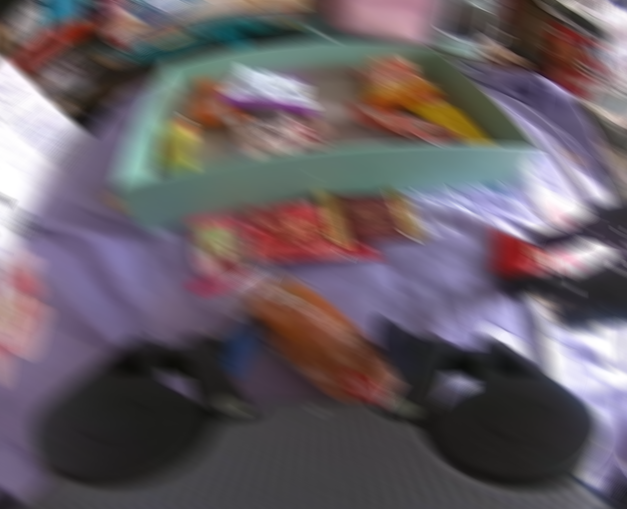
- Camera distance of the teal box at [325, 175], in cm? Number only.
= 21.2
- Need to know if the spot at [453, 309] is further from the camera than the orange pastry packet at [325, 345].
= Yes.
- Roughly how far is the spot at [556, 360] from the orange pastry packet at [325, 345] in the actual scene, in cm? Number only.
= 19.9
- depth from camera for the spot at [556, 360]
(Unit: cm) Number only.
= 16.5
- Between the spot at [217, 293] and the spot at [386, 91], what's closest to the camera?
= spot at [217, 293]
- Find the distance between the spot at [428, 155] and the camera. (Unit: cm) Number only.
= 21.3
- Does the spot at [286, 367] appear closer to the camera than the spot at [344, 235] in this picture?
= Yes.
